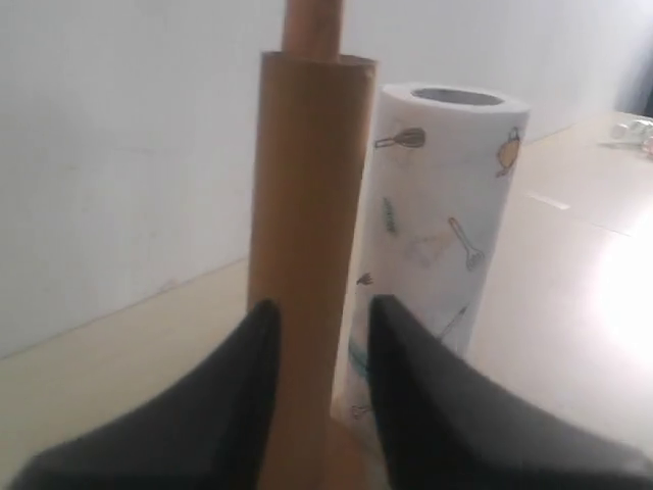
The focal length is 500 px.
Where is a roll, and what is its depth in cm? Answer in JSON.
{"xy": [447, 142], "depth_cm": 25.3}
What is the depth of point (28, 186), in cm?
38.0
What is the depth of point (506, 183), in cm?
27.1
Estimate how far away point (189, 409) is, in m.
0.069
